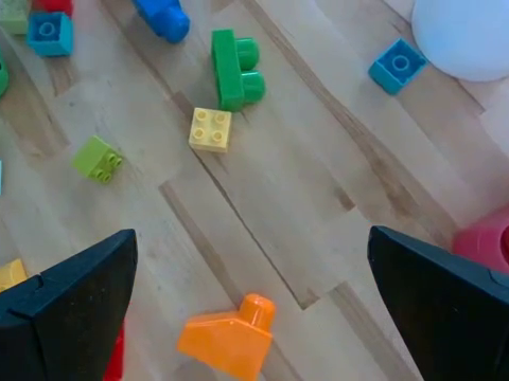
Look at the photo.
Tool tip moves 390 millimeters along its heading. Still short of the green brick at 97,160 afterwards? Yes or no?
no
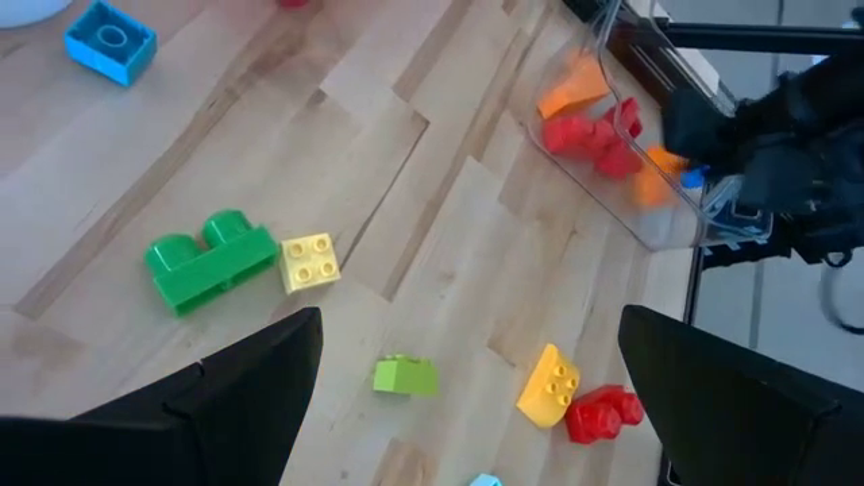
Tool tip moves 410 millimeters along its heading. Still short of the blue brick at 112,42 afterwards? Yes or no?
no
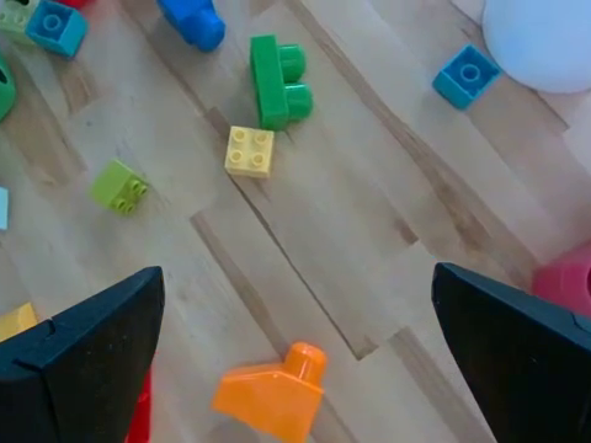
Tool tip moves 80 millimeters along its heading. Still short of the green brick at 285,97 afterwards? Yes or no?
yes
